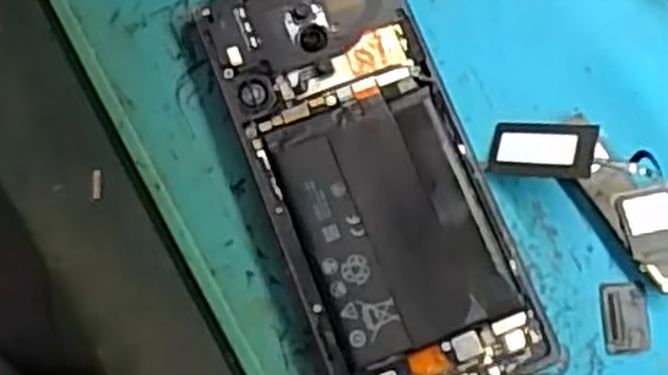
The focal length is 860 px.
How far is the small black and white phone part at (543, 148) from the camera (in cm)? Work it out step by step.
Edges: (490, 149), (595, 153)
Real span ~ 3.7 cm
Span in pixels = sqrt((595 - 490)**2 + (153 - 149)**2) = 105 px
Depth = focal length * real span / span in pixels = 860 * 3.7 / 105 = 30.3 cm
